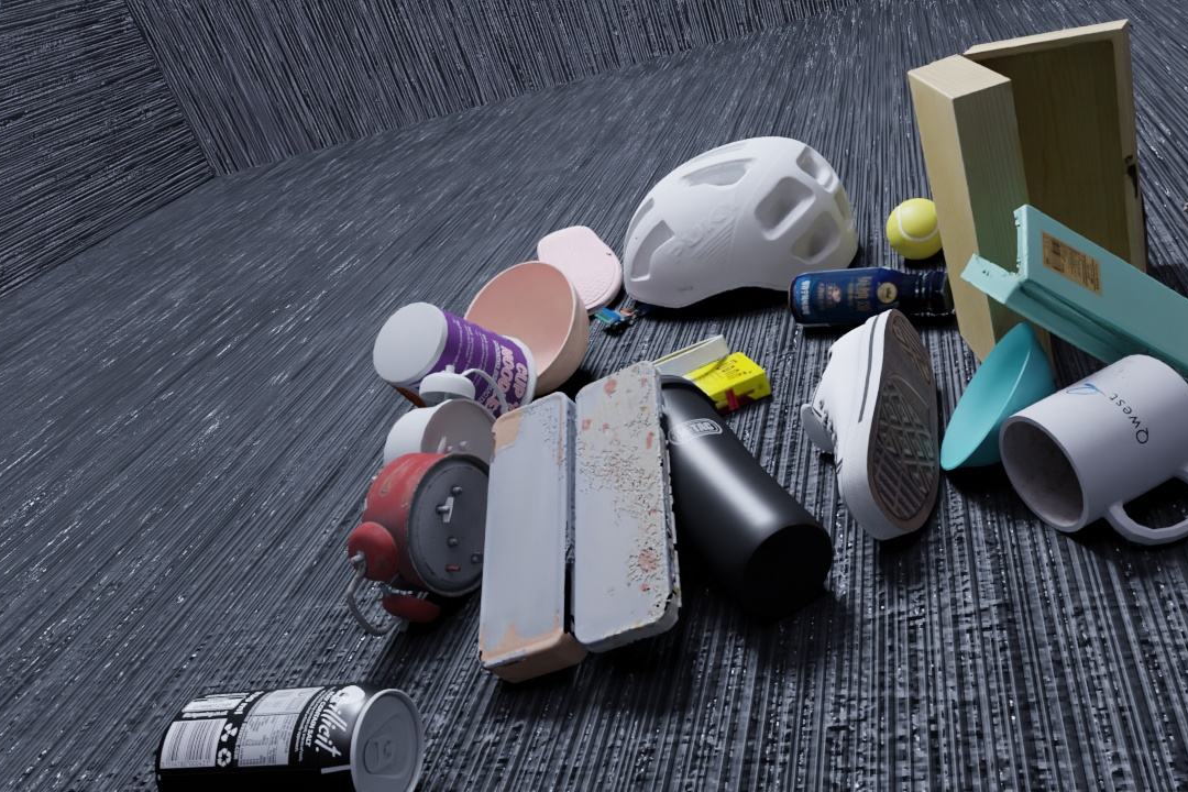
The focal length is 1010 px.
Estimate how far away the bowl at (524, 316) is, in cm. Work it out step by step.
Opposite edges: (494, 276), (578, 367)
Physical size across the view ≈ 13.2 cm
Apparent size = sqrt((578 - 494)^2 + (367 - 276)^2) = 124 px
Depth = focal length * physical size / apparent size = 1010 * 13.2 / 124 = 107.5 cm
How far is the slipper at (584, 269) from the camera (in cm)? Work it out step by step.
Opposite edges: (548, 234), (612, 301)
Physical size across the view ≈ 12.0 cm
Apparent size = sqrt((612 - 548)^2 + (301 - 234)^2) = 93 px
Depth = focal length * physical size / apparent size = 1010 * 12.0 / 93 = 130.3 cm
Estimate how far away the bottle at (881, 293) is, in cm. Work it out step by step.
Opposite edges: (788, 303), (951, 290)
Physical size across the view ≈ 16.0 cm
Apparent size = sqrt((951 - 788)^2 + (303 - 290)^2) = 164 px
Depth = focal length * physical size / apparent size = 1010 * 16.0 / 164 = 98.5 cm
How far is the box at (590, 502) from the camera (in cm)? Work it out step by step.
Opposite edges: (584, 386), (582, 660)
Physical size across the view ≈ 19.4 cm
Apparent size = sqrt((584 - 582)^2 + (660 - 386)^2) = 274 px
Depth = focal length * physical size / apparent size = 1010 * 19.4 / 274 = 71.5 cm
